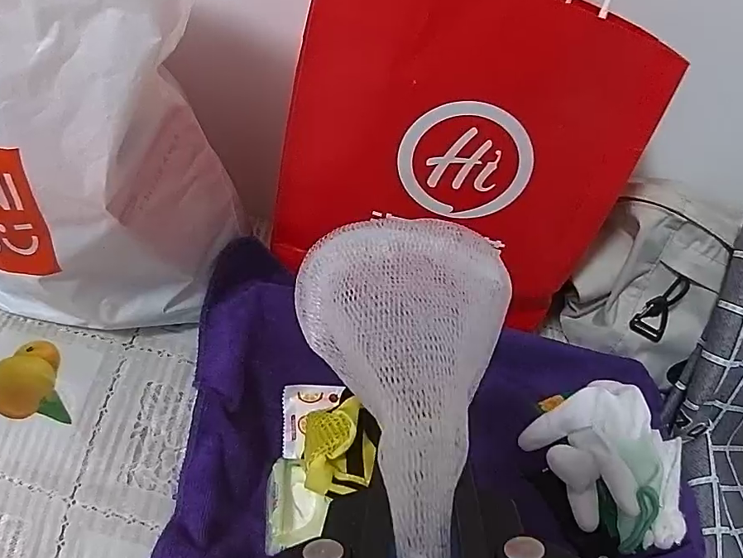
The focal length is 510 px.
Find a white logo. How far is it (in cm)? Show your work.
Pixel: (474, 160)
Edge pixels: (397, 159), (533, 159)
Size in the image = 533 - 397 = 136 px
True size ≈ 8.5 cm
Distance = focal length · true size / size in the image = 510 · 8.5 / 136 = 31.9 cm
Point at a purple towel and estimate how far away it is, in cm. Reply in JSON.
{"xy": [253, 347], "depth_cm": 31.9}
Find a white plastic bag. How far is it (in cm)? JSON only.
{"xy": [79, 197], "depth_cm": 20.5}
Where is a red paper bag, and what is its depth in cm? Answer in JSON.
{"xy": [456, 89], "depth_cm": 27.0}
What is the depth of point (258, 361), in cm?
31.8
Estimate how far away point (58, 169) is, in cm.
19.1
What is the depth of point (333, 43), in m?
0.25
